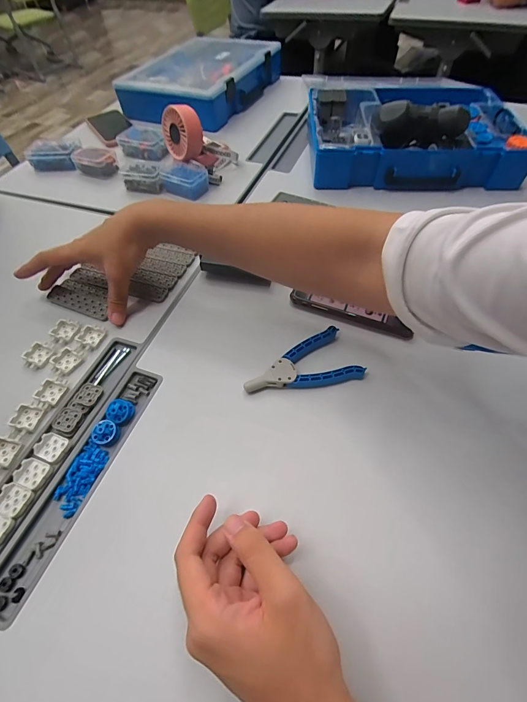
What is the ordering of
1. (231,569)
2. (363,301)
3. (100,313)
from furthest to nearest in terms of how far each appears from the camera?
(100,313) > (363,301) > (231,569)

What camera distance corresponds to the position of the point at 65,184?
0.658 m

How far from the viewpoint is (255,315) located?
0.457 meters

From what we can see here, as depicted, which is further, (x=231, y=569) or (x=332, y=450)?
(x=332, y=450)

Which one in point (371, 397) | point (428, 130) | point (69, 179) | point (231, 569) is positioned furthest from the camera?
point (69, 179)

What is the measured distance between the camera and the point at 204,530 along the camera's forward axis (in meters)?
0.270

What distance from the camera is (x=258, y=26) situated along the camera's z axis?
1.616 meters

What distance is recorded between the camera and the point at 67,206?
612 mm

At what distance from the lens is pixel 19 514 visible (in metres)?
0.317

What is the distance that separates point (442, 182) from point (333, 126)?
0.247 m

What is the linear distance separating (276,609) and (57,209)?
677 millimetres

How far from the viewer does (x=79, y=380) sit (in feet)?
1.320

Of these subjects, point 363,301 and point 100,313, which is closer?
point 363,301

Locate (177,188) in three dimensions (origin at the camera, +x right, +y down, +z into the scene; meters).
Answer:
(-0.148, -0.279, 0.604)

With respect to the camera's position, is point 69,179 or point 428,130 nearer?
point 428,130

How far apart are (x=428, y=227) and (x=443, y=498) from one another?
0.246 meters

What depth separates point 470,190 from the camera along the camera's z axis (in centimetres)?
60.6

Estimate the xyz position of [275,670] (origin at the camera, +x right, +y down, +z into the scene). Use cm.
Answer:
(0.7, 18.6, 20.5)

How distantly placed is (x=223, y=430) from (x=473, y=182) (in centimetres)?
58.8

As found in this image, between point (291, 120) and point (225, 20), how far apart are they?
1.709 m

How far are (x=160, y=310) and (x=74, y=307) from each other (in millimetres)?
112

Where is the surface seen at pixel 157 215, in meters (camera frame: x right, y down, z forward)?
(-0.115, -0.147, 0.383)

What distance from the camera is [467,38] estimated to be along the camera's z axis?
1.226m
